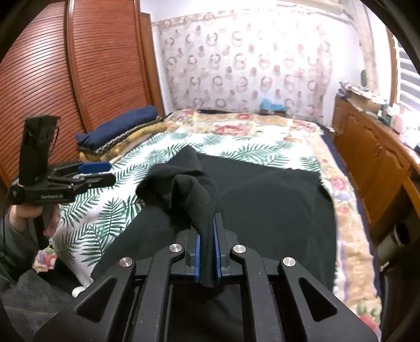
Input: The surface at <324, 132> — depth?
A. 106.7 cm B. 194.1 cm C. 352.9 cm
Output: A.
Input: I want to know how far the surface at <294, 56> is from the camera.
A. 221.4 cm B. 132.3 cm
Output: B.
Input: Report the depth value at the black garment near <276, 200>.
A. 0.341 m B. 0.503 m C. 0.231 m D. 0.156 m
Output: C.
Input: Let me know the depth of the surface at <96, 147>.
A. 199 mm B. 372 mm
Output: B.
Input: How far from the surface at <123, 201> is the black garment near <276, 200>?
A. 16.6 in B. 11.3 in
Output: B.
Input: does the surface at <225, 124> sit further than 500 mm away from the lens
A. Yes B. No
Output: A.
